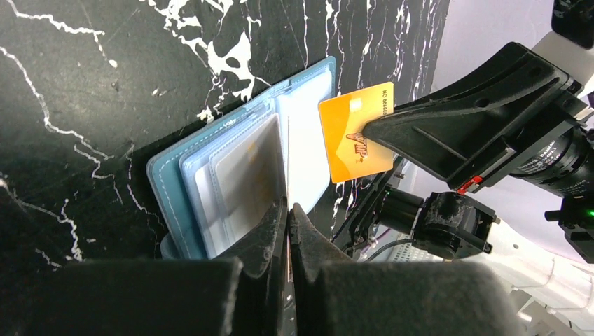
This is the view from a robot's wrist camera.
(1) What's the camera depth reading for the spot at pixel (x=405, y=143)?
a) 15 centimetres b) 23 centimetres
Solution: b
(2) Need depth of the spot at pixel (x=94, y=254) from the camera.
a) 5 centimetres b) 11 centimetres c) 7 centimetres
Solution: b
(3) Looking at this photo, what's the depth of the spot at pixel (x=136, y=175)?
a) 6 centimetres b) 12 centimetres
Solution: b
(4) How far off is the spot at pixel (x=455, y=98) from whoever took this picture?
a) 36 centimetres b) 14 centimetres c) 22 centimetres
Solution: c
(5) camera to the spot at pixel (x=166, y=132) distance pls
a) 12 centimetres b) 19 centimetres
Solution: a
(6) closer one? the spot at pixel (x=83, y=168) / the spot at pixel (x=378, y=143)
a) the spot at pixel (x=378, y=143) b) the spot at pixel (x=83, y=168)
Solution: b
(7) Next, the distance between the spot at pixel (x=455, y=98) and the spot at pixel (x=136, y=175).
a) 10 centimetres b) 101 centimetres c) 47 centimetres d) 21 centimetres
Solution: d
